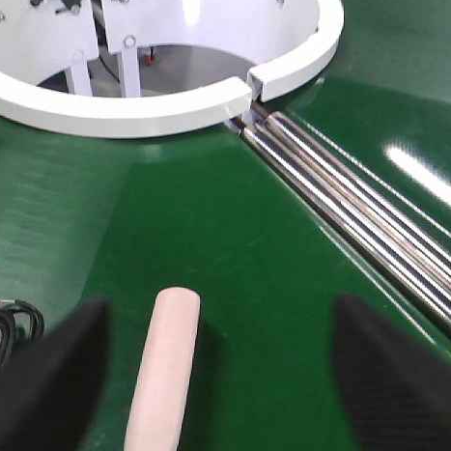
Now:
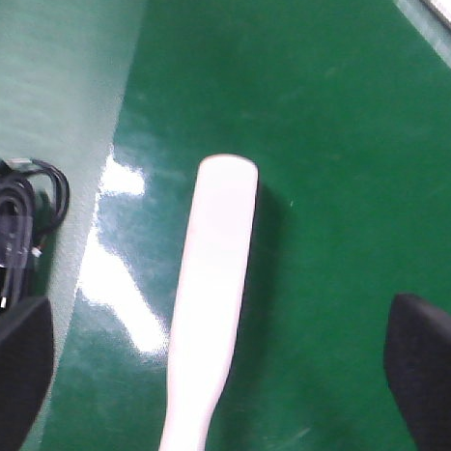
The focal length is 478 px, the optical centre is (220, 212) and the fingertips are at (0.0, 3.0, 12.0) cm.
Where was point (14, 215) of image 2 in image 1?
out of view
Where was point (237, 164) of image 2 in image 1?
[185, 292]
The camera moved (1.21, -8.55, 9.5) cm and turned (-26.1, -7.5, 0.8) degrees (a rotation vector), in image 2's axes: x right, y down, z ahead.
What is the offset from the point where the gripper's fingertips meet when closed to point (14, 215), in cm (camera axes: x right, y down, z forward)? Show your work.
In image 1: out of view, so can't triangulate
Estimated depth ≈ 32.3 cm
Right of the camera = (x - centre x) · depth / focal length = (14 - 220) · 32.3 / 478 = -13.9 cm
Down from the camera = (y - centre y) · depth / focal length = (215 - 212) · 32.3 / 478 = 0.2 cm
Offset = (right, down, depth) - fingertips = (-13.9, 0.2, 32.3) - (0.0, 3.0, 12.0) = (-13.9, -2.8, 20.3) cm
If I closed now, would that point be between the fingertips? no
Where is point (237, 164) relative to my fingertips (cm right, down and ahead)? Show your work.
In image 1: (185, 292)
Lens distortion: small
Corrected for the turn = (185, 292) rotated by (26.1, 7.5, -0.8) degrees = (248, 69)
Shift in y = 69 - 164 = -95 px
Pixels from centre = 69 - 212 = -143 px
Depth = (focal length · move down - pixels from centre · move ahead) / shift = (478 · (-8.55) - (-143) · 9.5) / (-95) = (-4086.9 - (-1358.5)) / (-95) = -2728.4 / (-95) = 28.7 cm
Right of the camera = (x - centre x) · depth / focal length = (237 - 220) · 28.7 / 478 = 1.0 cm
Down from the camera = (y - centre y) · depth / focal length = (164 - 212) · 28.7 / 478 = -2.9 cm
Offset = (right, down, depth) - fingertips = (1.0, -2.9, 28.7) - (0.0, 3.0, 12.0) = (1.0, -5.9, 16.7) cm
If I closed now, would that point be between the fingertips? no
